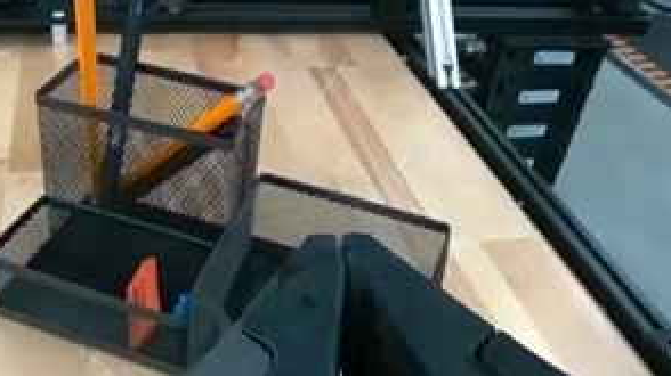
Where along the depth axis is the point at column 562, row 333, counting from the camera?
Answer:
Somewhere near 41.9 cm.
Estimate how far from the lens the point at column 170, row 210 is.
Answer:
It's 39.7 cm away.
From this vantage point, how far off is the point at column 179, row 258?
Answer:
Close to 38.6 cm.
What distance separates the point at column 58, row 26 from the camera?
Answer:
About 59.6 cm from the camera.
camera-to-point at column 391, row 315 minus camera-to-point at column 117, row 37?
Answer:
Looks like -54.1 cm.
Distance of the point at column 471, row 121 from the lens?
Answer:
The point at column 471, row 121 sits about 59.3 cm away.
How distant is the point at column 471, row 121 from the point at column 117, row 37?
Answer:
Around 30.6 cm.
